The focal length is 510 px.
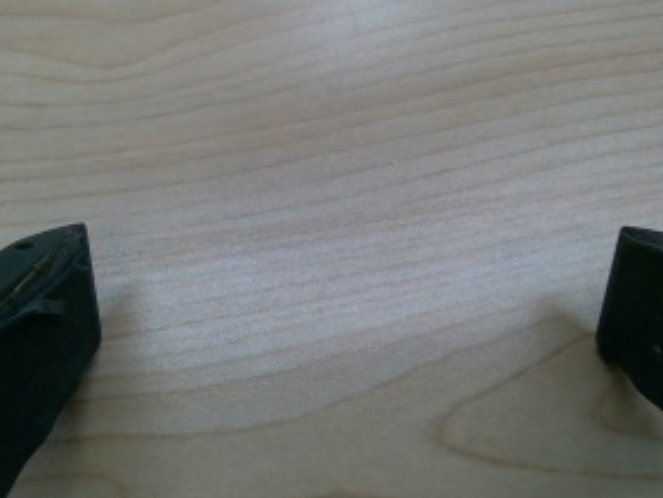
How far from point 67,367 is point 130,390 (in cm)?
2.0

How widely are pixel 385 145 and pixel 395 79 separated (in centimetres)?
1.9

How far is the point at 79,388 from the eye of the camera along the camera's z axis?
9.3 centimetres

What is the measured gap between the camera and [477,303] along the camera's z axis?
104 millimetres

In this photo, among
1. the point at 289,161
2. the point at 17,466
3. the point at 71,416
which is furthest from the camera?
the point at 289,161

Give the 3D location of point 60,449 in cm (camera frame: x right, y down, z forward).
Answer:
(-4.9, 3.6, 8.9)

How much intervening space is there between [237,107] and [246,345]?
56 mm

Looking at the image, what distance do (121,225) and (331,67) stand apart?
6.3 cm

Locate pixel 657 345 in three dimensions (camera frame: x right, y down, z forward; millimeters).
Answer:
(47, 14, 78)

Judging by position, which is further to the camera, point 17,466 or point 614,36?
point 614,36

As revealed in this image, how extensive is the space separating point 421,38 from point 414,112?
0.91 inches

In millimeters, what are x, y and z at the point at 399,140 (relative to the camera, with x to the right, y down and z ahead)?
(15, -25, 118)

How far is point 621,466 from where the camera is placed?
9.4cm

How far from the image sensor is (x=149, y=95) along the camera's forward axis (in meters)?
0.119

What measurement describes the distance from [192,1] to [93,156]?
0.170 feet

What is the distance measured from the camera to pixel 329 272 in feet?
0.342

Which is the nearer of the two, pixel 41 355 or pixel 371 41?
pixel 41 355

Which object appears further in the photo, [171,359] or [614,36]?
[614,36]

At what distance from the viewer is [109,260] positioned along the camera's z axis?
0.102 m

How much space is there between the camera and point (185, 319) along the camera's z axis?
9.9 centimetres

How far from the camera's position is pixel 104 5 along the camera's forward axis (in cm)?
12.9

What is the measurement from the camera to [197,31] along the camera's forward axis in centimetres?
12.7

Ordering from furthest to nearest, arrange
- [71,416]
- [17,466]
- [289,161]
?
[289,161] → [71,416] → [17,466]
